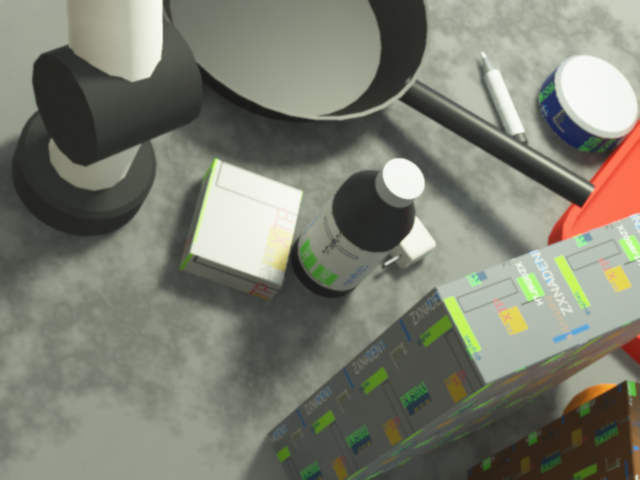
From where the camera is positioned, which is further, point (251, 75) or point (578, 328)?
point (251, 75)

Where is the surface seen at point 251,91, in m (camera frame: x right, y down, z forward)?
(-0.054, -0.118, 0.950)

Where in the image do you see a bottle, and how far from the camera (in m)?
[357,228], 0.815 m

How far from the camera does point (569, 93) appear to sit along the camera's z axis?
1039 mm

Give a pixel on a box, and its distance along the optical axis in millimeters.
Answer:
(241, 230), 862 millimeters

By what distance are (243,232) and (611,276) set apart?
0.293 m

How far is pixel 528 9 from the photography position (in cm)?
111.7

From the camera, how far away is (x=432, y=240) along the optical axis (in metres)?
0.933

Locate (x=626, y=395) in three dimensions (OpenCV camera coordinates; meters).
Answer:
(0.182, 0.092, 0.710)

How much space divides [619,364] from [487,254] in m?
0.140

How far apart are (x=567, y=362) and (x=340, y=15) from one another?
1.408ft

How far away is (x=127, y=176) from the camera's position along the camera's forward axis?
0.838 meters

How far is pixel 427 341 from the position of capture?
63.7 cm

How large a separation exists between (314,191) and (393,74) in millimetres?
129

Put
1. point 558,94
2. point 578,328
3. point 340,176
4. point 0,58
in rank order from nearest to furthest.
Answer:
point 578,328 < point 0,58 < point 340,176 < point 558,94

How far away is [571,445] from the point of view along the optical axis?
0.755m

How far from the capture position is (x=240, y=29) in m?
0.973

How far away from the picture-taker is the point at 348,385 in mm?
720

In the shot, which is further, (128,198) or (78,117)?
(128,198)
